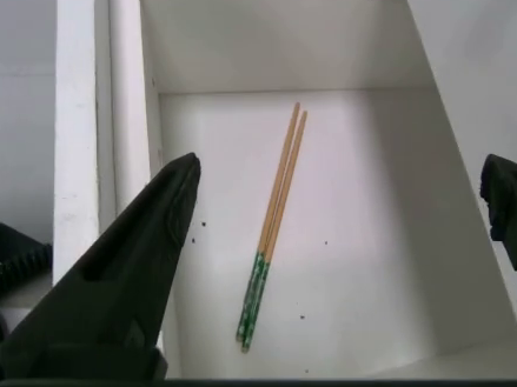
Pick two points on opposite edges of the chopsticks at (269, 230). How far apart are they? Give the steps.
Real size ~ 23.3 cm
Edge pixels: (241, 345), (301, 107)
Apparent size = sqrt((301 - 241)**2 + (345 - 107)**2) = 245 px
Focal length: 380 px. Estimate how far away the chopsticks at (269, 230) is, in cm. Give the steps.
Depth = focal length * real size / apparent size = 380 * 23.3 / 245 = 36.1 cm
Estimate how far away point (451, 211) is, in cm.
40.0
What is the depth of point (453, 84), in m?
0.214
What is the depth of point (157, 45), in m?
0.302
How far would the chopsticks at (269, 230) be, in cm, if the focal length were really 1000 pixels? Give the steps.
Depth = focal length * real size / apparent size = 1000 * 23.3 / 245 = 95.1 cm
